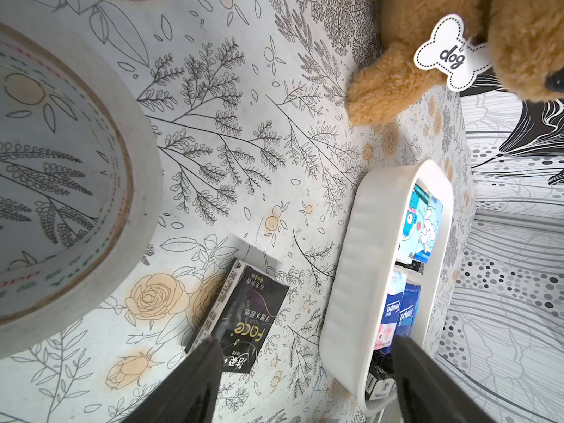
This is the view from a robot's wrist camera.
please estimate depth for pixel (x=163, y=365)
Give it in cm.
15.5 cm
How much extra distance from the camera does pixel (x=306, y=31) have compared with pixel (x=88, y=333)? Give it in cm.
5.8 cm
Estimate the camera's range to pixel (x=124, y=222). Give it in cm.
9.3 cm
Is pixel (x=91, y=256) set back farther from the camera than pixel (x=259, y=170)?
no
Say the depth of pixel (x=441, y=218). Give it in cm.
29.9 cm
